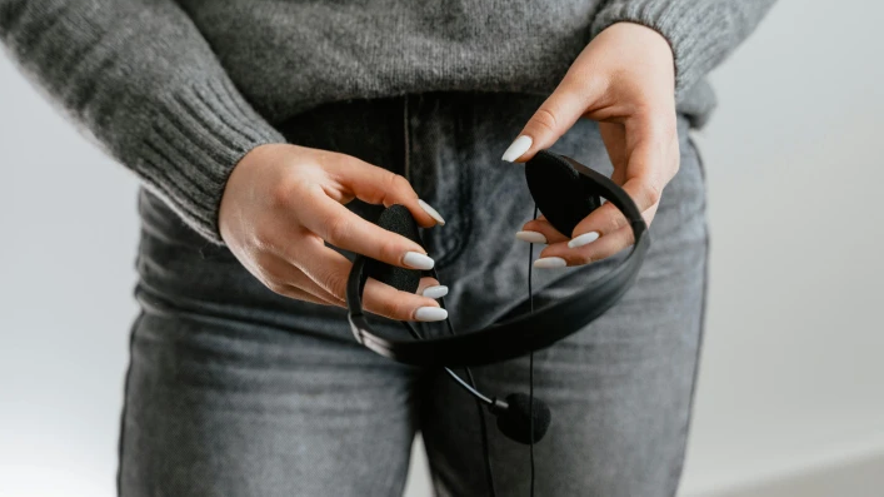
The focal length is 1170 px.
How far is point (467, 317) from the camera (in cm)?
79.7
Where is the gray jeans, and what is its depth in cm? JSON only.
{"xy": [364, 404], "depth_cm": 81.4}
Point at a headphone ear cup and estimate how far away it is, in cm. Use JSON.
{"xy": [404, 229], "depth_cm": 67.8}
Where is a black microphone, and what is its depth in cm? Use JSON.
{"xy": [508, 408], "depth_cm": 72.9}
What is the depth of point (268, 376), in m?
0.789
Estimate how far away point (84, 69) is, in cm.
77.1
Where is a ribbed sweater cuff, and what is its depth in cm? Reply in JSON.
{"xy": [200, 149], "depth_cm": 73.7}
